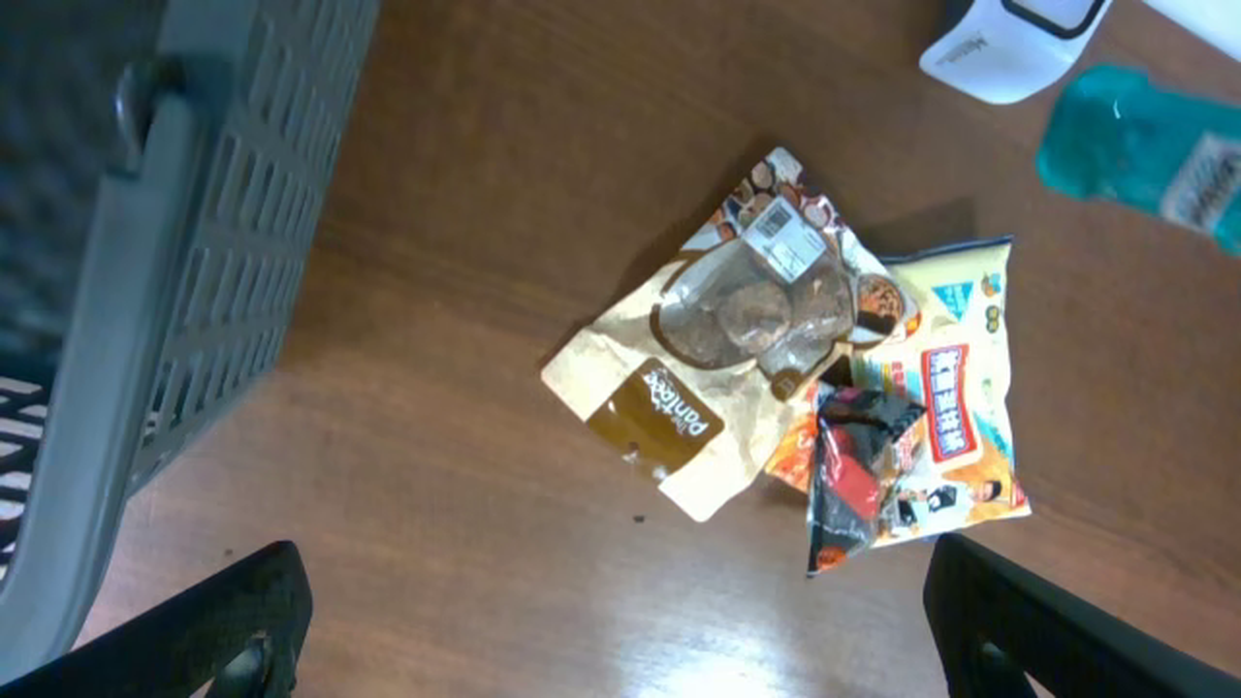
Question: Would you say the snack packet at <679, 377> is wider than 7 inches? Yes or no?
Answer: no

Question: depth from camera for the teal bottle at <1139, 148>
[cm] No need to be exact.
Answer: 30 centimetres, roughly.

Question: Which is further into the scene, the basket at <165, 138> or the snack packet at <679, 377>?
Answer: the snack packet

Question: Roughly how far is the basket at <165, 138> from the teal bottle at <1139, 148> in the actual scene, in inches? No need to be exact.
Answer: That's roughly 15 inches.

